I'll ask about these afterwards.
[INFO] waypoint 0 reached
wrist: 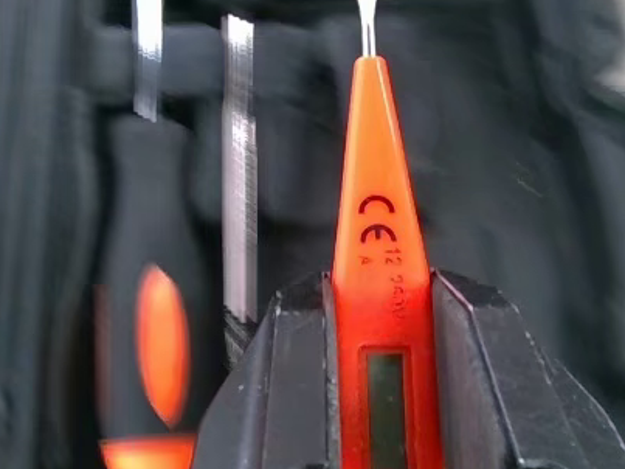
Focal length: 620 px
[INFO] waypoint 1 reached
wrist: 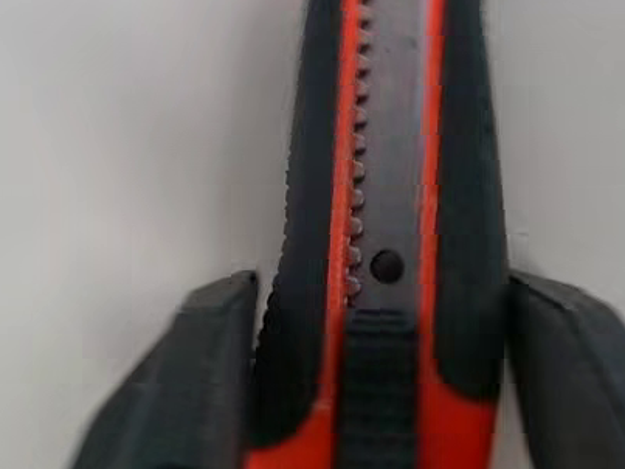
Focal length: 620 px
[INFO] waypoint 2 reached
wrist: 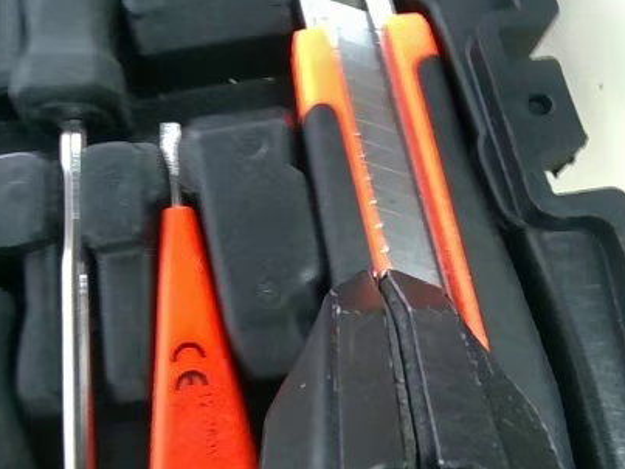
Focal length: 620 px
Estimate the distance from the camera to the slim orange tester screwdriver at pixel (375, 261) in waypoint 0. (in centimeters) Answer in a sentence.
The slim orange tester screwdriver at pixel (375, 261) in waypoint 0 sits about 9.0cm away.
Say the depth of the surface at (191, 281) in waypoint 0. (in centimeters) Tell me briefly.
Depth: 13.3cm.
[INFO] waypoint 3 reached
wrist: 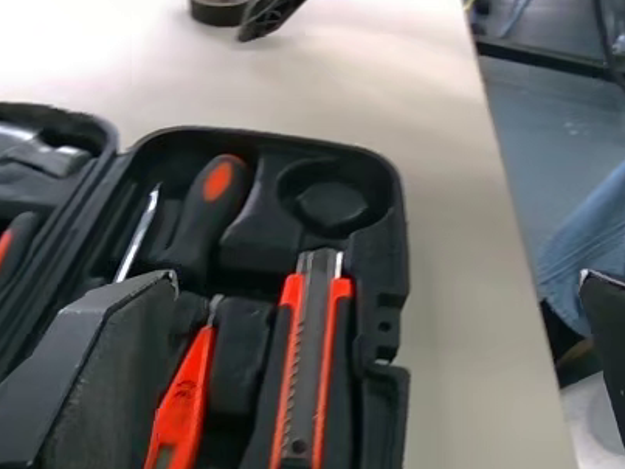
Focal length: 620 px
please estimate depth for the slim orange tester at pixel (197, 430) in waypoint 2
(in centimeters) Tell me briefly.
9.9cm, roughly.
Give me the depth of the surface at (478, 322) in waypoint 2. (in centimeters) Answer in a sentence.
The camera is 10.2cm from the surface at (478, 322) in waypoint 2.
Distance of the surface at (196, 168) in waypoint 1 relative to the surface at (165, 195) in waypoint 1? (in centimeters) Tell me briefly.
Roughly 0.7cm.
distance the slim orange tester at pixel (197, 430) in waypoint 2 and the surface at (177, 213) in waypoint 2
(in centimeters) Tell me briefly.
Roughly 4.0cm in a straight line.
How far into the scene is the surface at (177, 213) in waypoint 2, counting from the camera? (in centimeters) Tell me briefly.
Somewhere near 11.5cm.
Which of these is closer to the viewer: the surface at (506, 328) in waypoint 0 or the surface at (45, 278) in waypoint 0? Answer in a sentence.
The surface at (506, 328) in waypoint 0 is closest.
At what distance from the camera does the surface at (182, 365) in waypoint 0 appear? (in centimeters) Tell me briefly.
Looks like 12.5cm.
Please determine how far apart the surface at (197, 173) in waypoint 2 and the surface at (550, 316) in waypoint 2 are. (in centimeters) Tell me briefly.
6.8cm or so.
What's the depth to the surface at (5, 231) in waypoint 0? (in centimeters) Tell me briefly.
13.4cm, roughly.
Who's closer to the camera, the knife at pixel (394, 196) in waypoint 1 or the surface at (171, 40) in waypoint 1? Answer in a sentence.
I'd say the knife at pixel (394, 196) in waypoint 1.
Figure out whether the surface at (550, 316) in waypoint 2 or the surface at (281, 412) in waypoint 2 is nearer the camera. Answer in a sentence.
It looks like the surface at (281, 412) in waypoint 2 is nearer.
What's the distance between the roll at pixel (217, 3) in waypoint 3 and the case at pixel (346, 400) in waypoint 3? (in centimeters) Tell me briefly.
approx 37.0cm
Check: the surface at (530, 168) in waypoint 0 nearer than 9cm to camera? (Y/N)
N
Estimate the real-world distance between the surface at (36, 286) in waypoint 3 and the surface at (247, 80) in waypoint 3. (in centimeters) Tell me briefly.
Close to 23.2cm.
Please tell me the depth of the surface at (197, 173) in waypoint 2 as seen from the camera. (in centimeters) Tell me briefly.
11.5cm, roughly.
